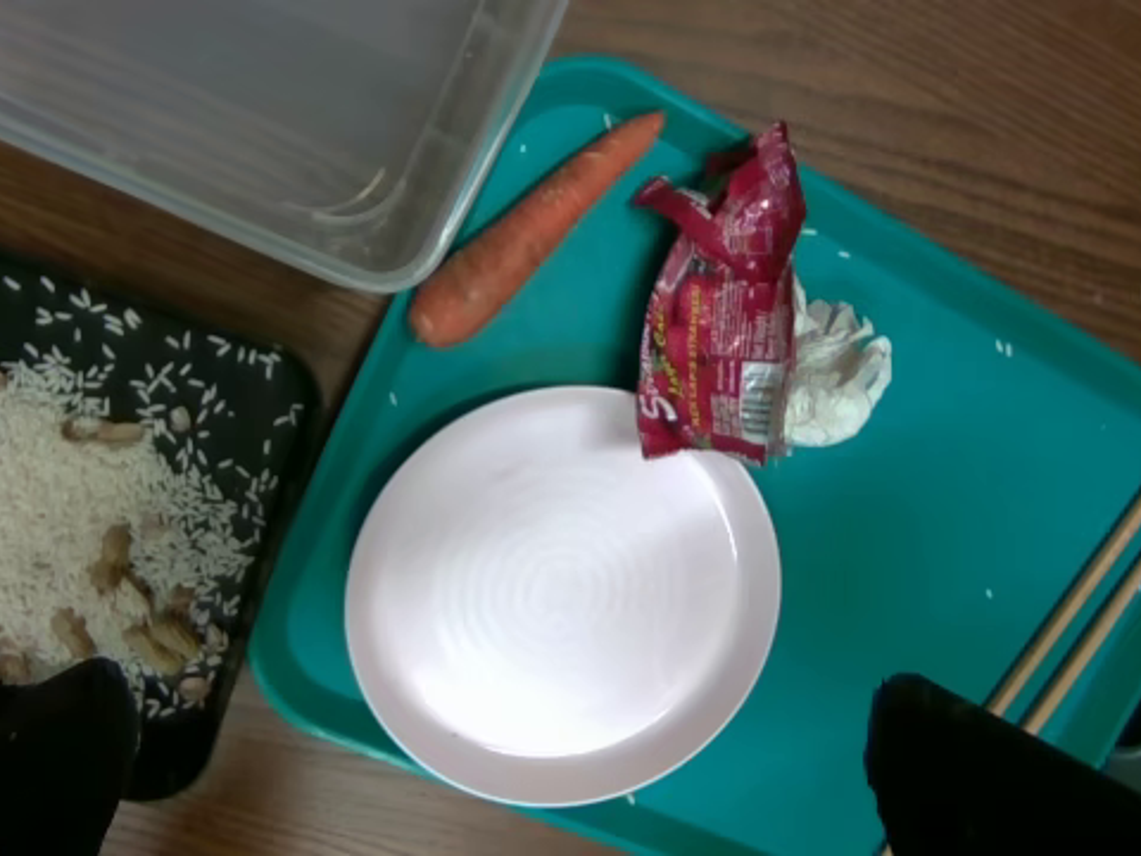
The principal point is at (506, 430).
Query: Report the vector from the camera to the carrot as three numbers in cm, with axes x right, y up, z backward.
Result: (-0.7, 5.9, -29.2)
